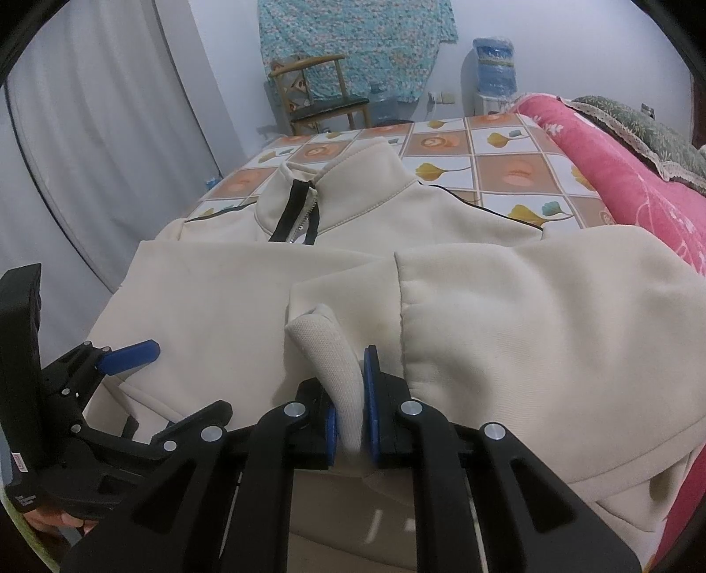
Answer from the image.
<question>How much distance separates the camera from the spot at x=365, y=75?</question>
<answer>The depth is 1.393 metres.</answer>
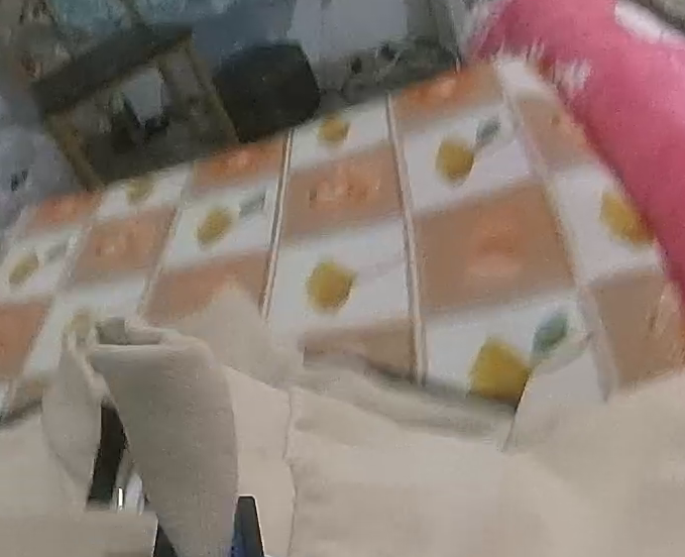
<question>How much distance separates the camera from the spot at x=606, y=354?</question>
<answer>The depth is 0.294 metres.</answer>
